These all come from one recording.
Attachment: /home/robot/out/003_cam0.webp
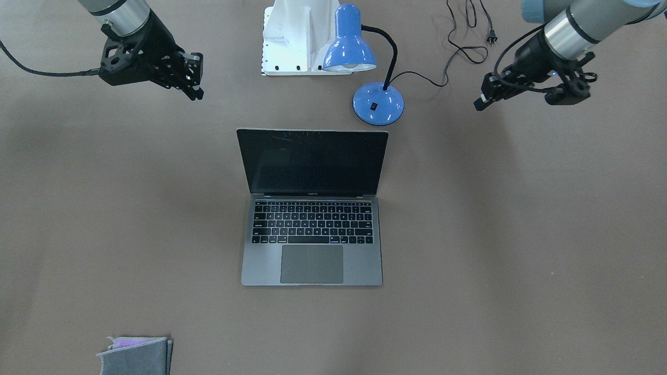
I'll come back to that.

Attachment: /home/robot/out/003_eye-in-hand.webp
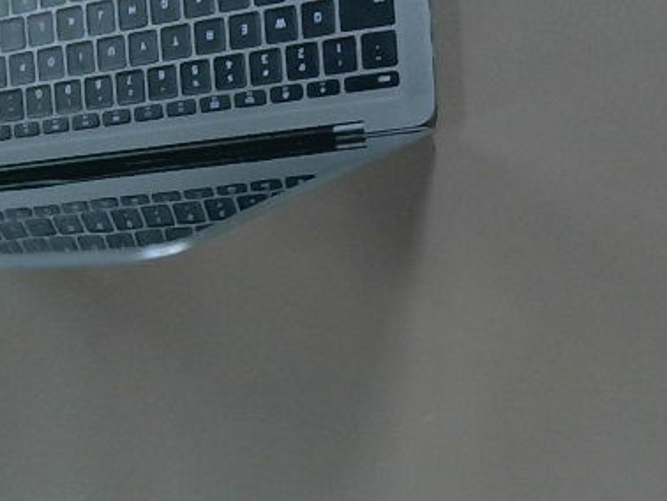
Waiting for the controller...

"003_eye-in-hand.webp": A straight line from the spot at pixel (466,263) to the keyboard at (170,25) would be 18.7 cm long.
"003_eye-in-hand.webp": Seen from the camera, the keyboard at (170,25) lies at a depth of 40.9 cm.
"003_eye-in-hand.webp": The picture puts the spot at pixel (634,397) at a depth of 32.9 cm.
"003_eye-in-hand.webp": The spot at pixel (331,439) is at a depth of 38.8 cm.
